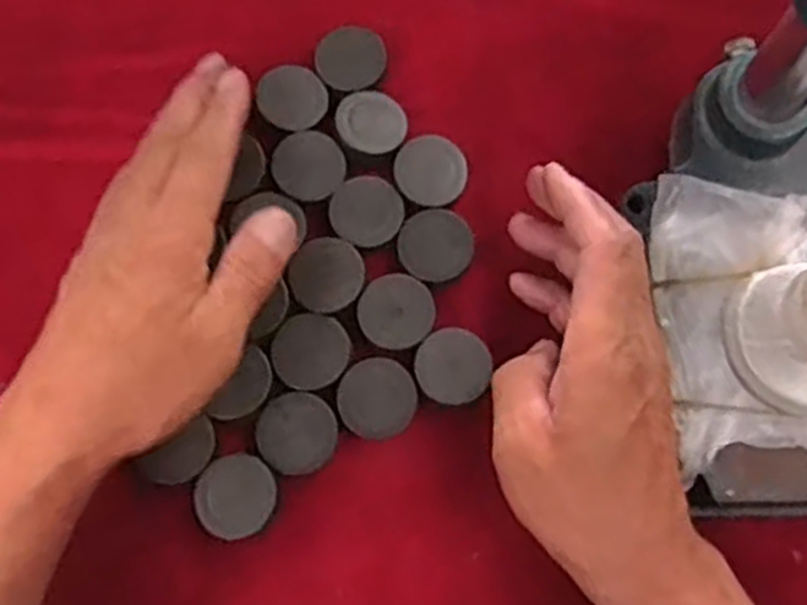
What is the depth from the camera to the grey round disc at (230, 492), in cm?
36.5
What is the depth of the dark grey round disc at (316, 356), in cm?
37.5
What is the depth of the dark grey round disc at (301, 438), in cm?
37.1
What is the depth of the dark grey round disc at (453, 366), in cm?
37.8
